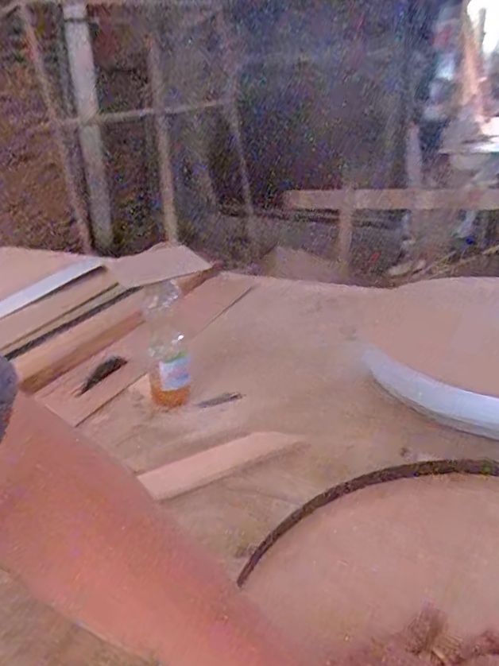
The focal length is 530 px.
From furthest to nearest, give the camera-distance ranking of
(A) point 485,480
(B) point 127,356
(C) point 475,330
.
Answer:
(B) point 127,356 → (C) point 475,330 → (A) point 485,480

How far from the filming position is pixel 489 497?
0.537 meters

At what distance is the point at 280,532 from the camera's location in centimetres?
51.7

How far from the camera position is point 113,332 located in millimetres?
870

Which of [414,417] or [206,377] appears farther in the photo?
[206,377]

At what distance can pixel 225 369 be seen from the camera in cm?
94.6

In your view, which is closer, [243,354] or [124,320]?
[124,320]

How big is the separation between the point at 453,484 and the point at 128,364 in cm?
53.6

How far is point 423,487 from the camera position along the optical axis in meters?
0.560

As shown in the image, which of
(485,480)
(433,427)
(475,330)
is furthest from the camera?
(433,427)

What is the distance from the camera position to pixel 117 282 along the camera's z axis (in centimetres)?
81.3

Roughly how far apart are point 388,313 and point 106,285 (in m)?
0.437

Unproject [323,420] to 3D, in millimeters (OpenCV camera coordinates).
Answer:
(123, 144, 876)

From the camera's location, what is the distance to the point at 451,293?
0.659 m

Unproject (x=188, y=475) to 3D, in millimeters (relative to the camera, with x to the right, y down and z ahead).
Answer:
(-92, 216, 800)

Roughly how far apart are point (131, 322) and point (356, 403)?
383mm

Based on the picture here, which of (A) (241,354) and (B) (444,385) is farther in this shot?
(A) (241,354)

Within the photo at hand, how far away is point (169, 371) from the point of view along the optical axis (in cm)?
85.1

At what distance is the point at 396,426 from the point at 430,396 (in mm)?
73

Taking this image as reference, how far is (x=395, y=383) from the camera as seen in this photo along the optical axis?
0.802m

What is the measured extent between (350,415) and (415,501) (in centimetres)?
31.0

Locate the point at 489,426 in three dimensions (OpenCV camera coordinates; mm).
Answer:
(328, 128, 724)

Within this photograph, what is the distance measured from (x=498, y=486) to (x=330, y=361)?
0.356 m
